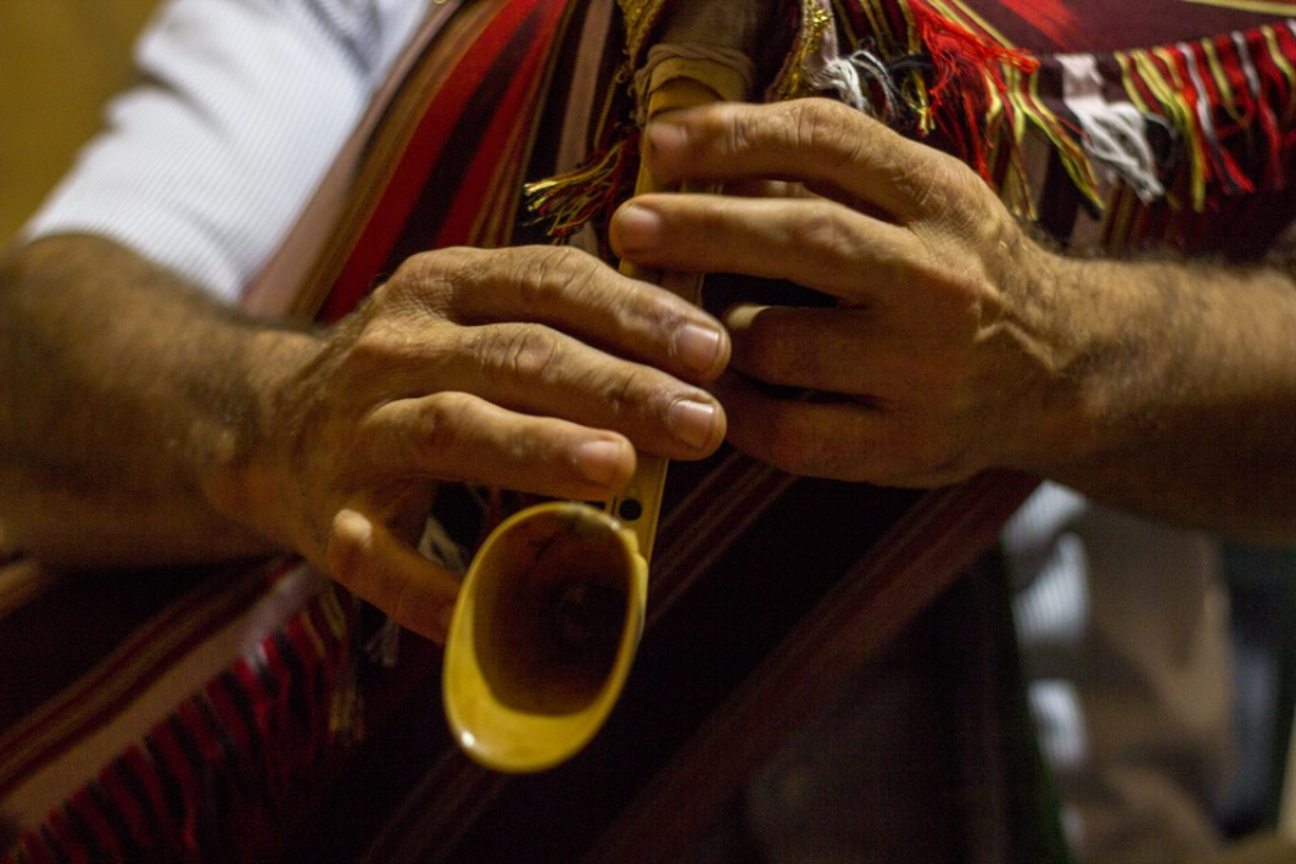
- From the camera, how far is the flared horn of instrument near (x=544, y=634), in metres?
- 0.468 m.
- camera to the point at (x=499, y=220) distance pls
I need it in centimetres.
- 59.1 cm.
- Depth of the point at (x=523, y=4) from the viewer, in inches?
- 24.6 in.
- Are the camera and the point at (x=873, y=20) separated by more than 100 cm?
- Nope.
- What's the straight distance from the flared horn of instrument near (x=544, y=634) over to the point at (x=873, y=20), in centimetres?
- 25.5 cm.
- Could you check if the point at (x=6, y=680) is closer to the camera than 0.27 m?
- Nope.
